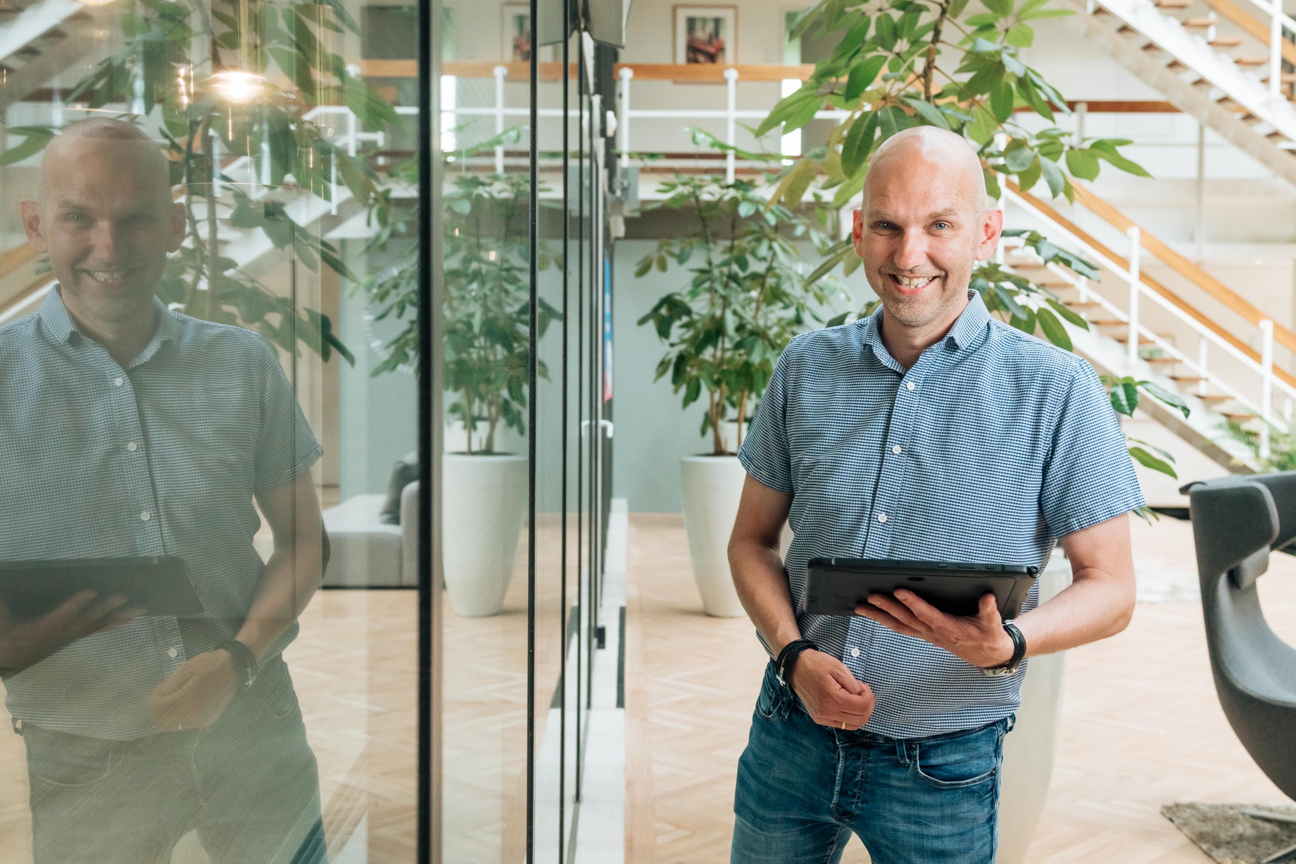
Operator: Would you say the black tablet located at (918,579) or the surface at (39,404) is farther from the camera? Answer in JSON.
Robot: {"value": "black tablet located at (918,579)"}
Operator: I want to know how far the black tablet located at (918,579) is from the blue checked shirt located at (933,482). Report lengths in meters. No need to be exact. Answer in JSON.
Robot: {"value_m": 0.24}
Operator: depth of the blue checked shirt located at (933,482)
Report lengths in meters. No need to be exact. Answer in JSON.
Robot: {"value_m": 2.28}
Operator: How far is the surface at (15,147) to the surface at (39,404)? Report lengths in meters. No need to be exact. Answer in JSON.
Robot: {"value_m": 0.17}
